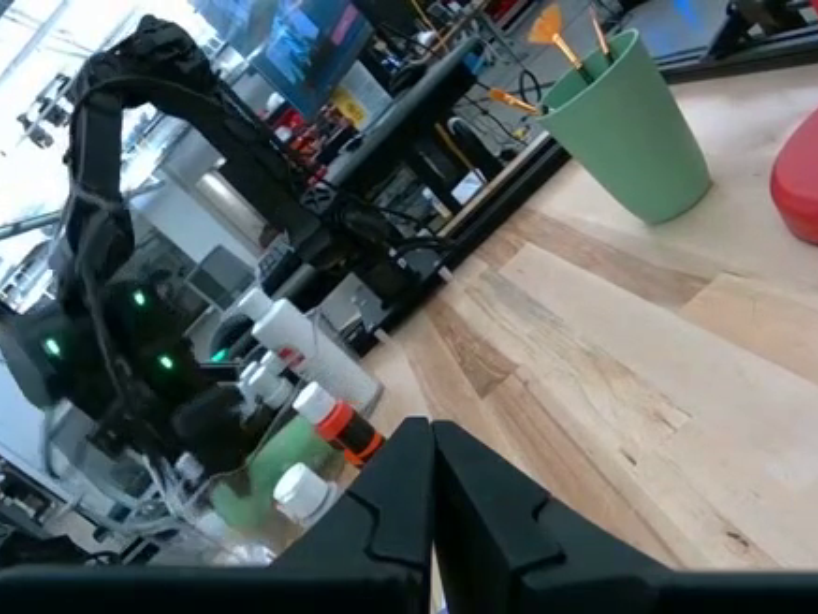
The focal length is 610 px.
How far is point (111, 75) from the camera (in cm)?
58.4
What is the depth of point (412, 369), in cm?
61.7
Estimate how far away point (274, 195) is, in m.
0.694
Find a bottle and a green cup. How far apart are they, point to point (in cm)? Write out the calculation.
Bottle: at (289, 336), depth: about 58.0 cm
Green cup: at (613, 120), depth: about 41.0 cm
Offset in the image plane: about 28.2 cm
Depth offset = 58.0 - 41.0 = 17.0 cm
Straight-line distance = sqrt(offset in the image plane^2 + depth offset^2) = sqrt(28.2^2 + 17.0^2) = 32.9 cm
